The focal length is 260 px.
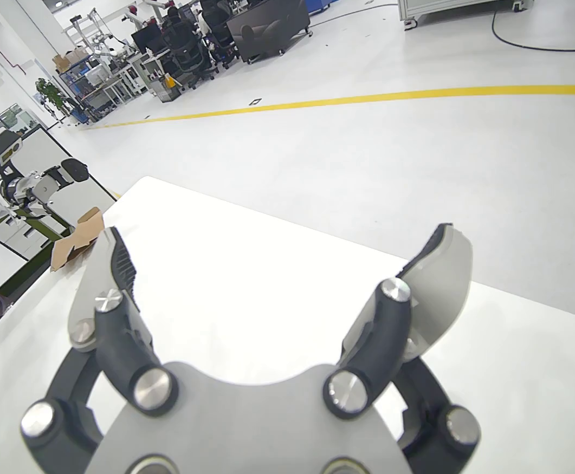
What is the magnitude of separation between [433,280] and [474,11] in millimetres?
3388

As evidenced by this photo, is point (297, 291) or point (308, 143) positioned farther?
point (308, 143)

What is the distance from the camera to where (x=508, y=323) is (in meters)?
0.25

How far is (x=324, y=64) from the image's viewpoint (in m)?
2.52

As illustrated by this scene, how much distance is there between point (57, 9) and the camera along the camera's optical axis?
15.586 feet

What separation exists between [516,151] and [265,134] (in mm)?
1573

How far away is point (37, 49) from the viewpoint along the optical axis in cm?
416.5

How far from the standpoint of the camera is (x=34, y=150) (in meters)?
1.29

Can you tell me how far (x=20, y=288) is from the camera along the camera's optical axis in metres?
0.95

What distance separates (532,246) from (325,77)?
2.14 m

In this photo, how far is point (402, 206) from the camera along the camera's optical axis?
1.14 m

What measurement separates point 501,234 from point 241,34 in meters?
3.54

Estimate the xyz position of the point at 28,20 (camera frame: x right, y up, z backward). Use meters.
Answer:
(-5.263, 4.376, -3.905)

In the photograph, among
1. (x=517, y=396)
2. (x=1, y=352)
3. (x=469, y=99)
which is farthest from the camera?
(x=469, y=99)

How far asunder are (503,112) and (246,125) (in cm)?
182.0

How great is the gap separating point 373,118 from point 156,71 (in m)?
3.61

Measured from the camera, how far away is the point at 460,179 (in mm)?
1116

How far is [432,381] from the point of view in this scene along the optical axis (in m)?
0.08

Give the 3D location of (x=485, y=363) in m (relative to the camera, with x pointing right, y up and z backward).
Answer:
(0.175, -0.111, -0.240)

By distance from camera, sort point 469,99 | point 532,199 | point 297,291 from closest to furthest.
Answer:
point 297,291 → point 532,199 → point 469,99

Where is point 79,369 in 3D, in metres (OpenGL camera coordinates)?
(-0.059, -0.038, -0.069)

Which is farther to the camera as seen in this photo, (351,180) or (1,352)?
(351,180)

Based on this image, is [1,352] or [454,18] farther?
[454,18]
